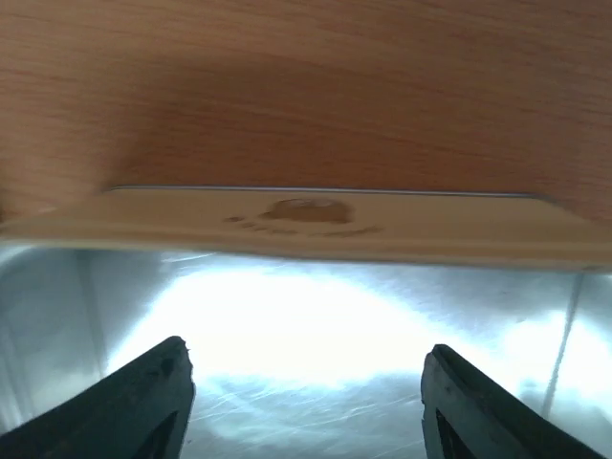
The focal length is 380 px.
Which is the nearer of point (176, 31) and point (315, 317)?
point (176, 31)

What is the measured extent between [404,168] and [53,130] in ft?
0.414

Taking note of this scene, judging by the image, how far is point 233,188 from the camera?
134mm

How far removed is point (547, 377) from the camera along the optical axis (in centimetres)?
14.3

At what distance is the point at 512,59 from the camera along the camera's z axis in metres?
0.113

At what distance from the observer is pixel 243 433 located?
0.168m

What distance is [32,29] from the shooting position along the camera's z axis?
124mm

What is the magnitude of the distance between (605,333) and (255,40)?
16.0 centimetres

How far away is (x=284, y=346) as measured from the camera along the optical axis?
15.1 cm

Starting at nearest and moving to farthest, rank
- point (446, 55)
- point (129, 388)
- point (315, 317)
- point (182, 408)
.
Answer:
point (129, 388) < point (182, 408) < point (446, 55) < point (315, 317)

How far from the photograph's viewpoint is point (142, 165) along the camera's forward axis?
0.135 m

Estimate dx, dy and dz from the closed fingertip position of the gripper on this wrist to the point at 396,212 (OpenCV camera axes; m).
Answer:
(0.025, -0.037, 0.015)

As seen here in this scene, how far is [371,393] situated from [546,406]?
6.9 centimetres

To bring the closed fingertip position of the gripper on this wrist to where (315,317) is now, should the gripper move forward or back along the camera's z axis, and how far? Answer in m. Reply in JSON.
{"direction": "forward", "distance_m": 0.051}

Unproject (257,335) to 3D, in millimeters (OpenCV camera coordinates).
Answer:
(-19, 43, 151)

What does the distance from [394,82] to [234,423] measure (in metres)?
0.154

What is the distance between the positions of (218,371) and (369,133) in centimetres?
11.4

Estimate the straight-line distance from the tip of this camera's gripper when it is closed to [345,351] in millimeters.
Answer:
58

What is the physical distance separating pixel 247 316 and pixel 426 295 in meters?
0.070

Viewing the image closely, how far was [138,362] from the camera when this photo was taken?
2.83 inches

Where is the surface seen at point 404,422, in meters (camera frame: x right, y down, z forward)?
(0.042, 0.082, 0.157)

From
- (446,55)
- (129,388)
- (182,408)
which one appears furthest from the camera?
(446,55)

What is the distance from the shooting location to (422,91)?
11.8 centimetres

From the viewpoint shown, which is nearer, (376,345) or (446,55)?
(446,55)

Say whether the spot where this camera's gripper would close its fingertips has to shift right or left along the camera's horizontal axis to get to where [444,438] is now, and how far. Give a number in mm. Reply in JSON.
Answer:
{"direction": "right", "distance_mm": 29}

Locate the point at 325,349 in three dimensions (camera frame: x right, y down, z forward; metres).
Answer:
(0.008, 0.049, 0.150)

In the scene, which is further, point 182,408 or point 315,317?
point 315,317
